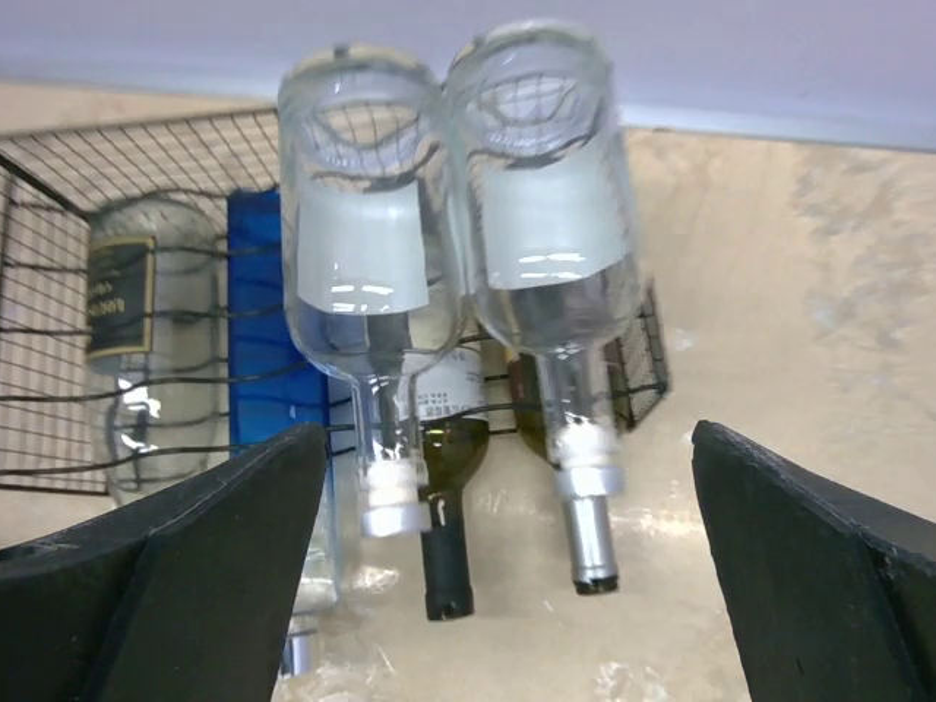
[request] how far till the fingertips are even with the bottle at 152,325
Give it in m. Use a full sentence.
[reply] The remaining forward travel before the fingers are even with the bottle at 152,325 is 0.21 m.
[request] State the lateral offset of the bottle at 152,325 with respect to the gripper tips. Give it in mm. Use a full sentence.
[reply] The lateral offset of the bottle at 152,325 from the gripper fingertips is 224 mm left.
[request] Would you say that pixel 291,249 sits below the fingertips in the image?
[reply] No.
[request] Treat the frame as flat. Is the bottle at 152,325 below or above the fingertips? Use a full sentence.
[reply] In the frame, the bottle at 152,325 is above the fingertips.
